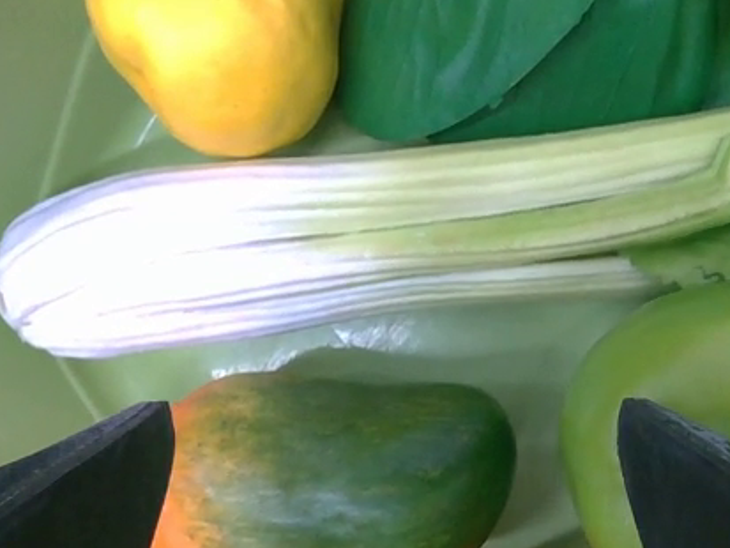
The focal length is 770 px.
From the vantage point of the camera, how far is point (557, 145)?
0.19 m

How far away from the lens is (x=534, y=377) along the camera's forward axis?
22.2 centimetres

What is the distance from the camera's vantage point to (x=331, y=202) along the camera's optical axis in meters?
0.21

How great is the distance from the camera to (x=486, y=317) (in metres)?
0.22

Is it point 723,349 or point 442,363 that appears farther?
point 442,363

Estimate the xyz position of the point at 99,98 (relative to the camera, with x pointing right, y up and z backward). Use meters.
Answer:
(-0.087, 0.058, -0.254)

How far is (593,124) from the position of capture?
19.2 centimetres

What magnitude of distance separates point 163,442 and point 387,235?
0.293 feet

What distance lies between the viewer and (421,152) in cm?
20.5

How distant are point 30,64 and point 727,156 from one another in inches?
7.77

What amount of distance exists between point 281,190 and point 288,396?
0.06 m

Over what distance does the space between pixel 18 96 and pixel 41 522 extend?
6.89 inches

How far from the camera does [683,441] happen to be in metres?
0.11

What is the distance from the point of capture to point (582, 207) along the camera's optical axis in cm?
19.1

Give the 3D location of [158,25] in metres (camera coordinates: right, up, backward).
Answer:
(-0.052, 0.063, -0.192)

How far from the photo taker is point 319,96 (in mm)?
211

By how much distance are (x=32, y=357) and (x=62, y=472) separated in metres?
0.17

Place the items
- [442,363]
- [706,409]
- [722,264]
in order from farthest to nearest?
[442,363] > [722,264] > [706,409]

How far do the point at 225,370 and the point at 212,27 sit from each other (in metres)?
0.11

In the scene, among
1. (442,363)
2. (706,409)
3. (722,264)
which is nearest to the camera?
(706,409)

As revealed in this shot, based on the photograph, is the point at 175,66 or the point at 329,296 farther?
the point at 329,296

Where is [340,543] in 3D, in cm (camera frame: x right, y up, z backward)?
(-0.6, -6.7, -19.6)

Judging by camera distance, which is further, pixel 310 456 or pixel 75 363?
pixel 75 363
